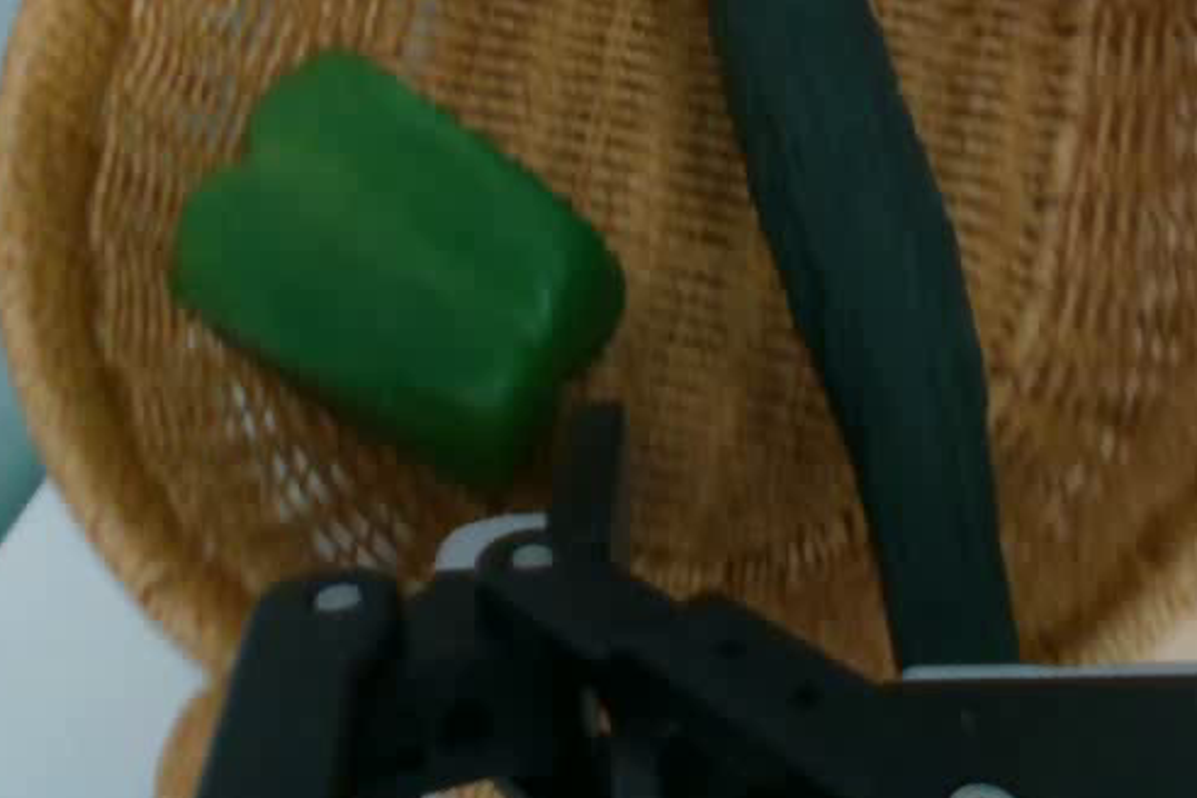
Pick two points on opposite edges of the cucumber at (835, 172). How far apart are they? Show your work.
Real size ≈ 3.4 cm
Edge pixels: (752, 197), (920, 148)
Size in the image = sqrt((920 - 752)^2 + (197 - 148)^2) = 175 px
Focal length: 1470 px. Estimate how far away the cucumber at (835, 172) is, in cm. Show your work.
Distance = focal length * real size / size in the image = 1470 * 3.4 / 175 = 28.6 cm
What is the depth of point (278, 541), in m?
0.297
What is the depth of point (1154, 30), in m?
0.341
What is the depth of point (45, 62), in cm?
29.4
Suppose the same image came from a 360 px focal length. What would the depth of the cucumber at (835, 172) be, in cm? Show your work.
Distance = focal length * real size / size in the image = 360 * 3.4 / 175 = 7.0 cm
